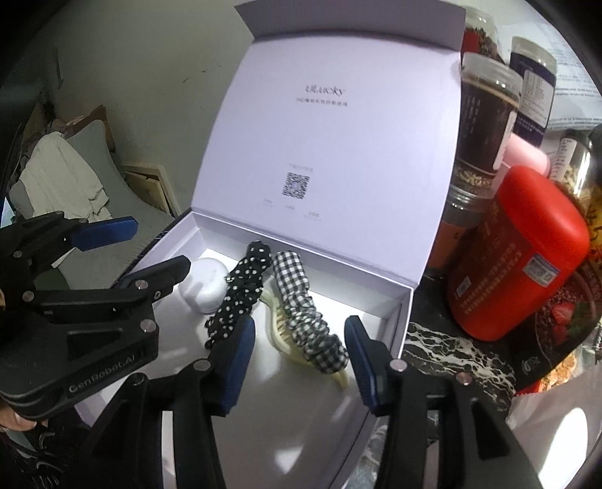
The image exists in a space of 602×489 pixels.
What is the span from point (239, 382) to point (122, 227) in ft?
0.451

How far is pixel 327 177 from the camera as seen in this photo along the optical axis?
0.164m

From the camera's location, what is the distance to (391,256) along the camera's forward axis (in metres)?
0.156

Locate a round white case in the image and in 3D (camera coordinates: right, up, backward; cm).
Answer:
(207, 286), at (-7.7, -2.2, -18.4)

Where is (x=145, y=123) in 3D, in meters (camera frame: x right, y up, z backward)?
(-0.498, 0.442, -0.529)

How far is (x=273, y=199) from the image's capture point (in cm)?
18.3

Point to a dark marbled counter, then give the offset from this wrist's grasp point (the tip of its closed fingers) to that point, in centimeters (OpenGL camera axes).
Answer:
(452,350), offset (14.4, -4.9, -4.3)

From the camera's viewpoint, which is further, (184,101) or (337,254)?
(184,101)

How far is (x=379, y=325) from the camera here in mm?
192

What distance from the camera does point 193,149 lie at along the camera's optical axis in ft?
1.721

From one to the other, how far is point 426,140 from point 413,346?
0.172 meters

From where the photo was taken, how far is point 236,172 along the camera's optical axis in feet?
0.631

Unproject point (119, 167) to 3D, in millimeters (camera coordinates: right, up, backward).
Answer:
(-840, 436, -780)

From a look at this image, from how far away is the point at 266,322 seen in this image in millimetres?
198

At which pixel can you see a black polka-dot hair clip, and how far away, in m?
[245, 282], 0.184 m

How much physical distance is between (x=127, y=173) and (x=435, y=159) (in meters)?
1.094

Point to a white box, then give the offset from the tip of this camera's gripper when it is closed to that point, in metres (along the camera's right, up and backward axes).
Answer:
(351,182), offset (0.037, 0.093, -0.029)

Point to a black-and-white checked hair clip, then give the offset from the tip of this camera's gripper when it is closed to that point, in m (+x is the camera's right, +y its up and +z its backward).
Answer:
(305, 320), offset (0.003, -0.002, -0.017)

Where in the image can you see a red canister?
(519,256)

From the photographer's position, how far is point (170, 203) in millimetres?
766

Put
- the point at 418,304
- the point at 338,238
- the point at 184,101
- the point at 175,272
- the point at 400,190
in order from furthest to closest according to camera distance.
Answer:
1. the point at 184,101
2. the point at 418,304
3. the point at 338,238
4. the point at 400,190
5. the point at 175,272

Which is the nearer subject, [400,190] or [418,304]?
[400,190]

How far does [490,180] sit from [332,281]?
0.173 m
